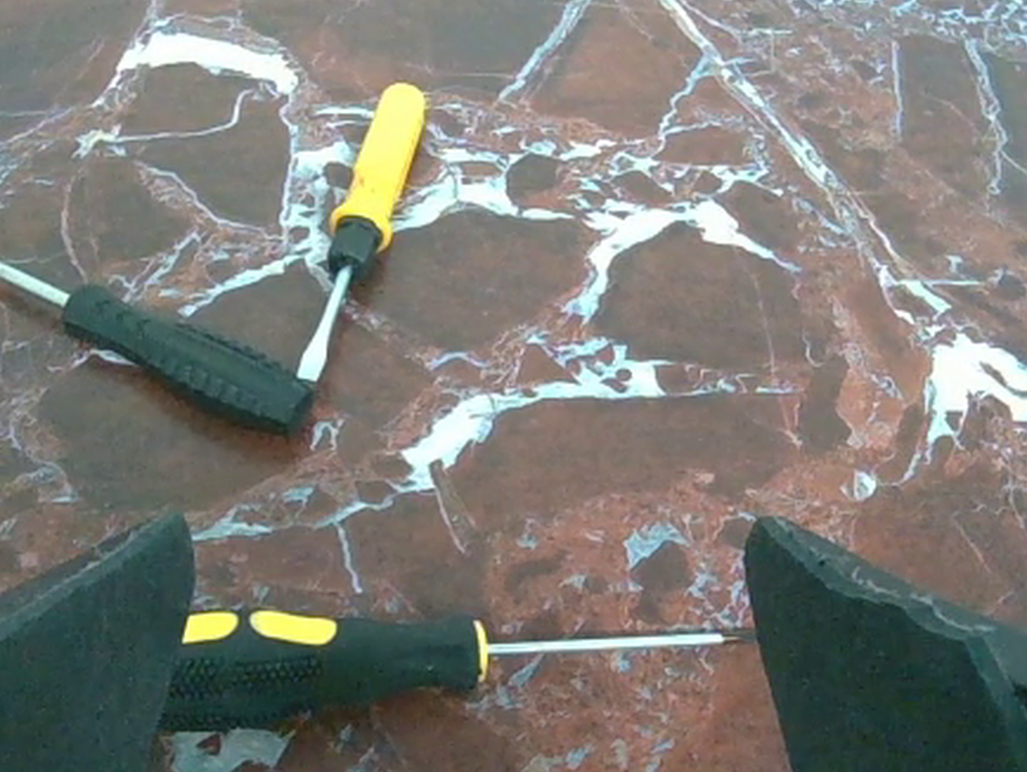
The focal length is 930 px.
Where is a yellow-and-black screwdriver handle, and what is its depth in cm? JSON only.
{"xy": [256, 666], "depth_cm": 19.5}
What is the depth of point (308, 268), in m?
0.287
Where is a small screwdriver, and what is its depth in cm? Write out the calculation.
Position in the image: (360, 221)
Edge pixels: (330, 225), (389, 241)
Apparent size = √((389 − 330)² + (241 − 225)²) = 61 px
Real size ≈ 1.9 cm
Depth = focal length × real size ÷ apparent size = 930 × 1.9 ÷ 61 = 29.0 cm
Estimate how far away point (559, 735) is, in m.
0.217
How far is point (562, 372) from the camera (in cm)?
27.7
